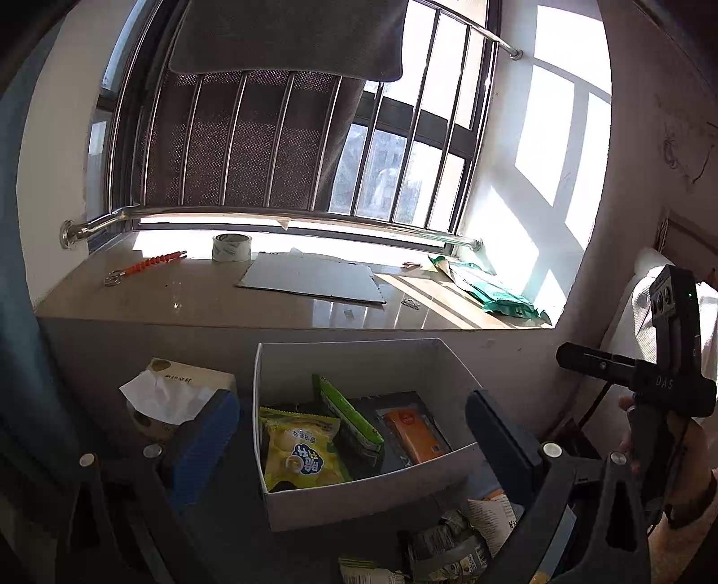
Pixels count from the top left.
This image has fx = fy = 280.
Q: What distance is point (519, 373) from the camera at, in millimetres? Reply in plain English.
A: Somewhere near 653 mm.
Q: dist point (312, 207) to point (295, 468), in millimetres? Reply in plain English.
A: Looks like 676 mm.
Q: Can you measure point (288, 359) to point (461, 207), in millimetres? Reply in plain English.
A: Somewhere around 889 mm.
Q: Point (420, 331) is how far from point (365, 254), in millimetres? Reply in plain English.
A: It's about 402 mm.
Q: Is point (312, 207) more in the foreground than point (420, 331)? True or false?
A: False
